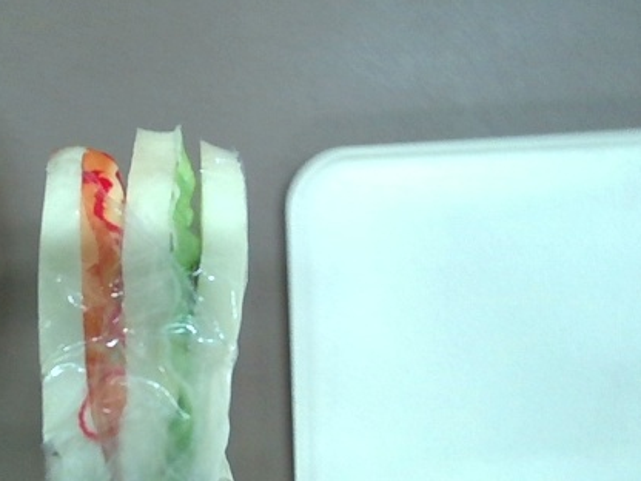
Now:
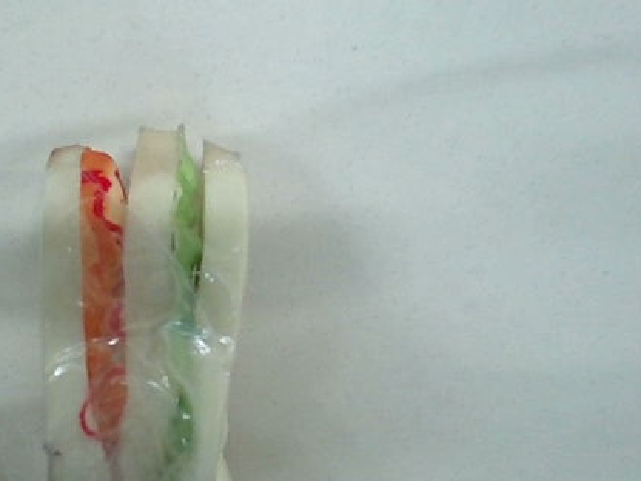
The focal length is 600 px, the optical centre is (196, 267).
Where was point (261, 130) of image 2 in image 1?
[517, 282]
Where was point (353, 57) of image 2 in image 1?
[573, 251]
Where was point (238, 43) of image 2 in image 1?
[512, 237]
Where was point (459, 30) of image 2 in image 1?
[633, 244]
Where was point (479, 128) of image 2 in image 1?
[637, 295]
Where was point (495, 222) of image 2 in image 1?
[640, 345]
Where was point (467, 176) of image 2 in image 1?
[627, 319]
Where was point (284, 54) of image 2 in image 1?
[536, 245]
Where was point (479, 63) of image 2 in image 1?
out of view
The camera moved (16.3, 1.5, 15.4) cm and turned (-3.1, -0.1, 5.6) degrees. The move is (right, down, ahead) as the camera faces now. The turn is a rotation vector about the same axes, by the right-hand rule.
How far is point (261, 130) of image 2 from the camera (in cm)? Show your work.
Same point in image 1: (517, 282)
Lens distortion: small
Without the rotation = (517, 282) rotated by (3.1, 0.1, -5.6) degrees = (517, 218)
Disparity in x = 517 - 261 = 256 px
Pixels from centre = 517 - 196 = 321 px
Depth = (focal length · move right - pixels from centre · move ahead) / disparity = (600 · 16.3 - 321 · 15.4) / 256 = (9780 - 4943.4) / 256 = 4836.6 / 256 = 18.9 cm
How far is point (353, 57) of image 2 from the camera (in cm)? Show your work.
Same point in image 1: (573, 251)
Lens distortion: small
Without the rotation = (573, 251) rotated by (3.1, 0.1, -5.6) degrees = (571, 181)
Disparity in x = 571 - 353 = 218 px
Pixels from centre = 571 - 196 = 375 px
Depth = (focal length · move right - pixels from centre · move ahead) / disparity = (600 · 16.3 - 375 · 15.4) / 218 = (9780 - 5775) / 218 = 4005 / 218 = 18.4 cm
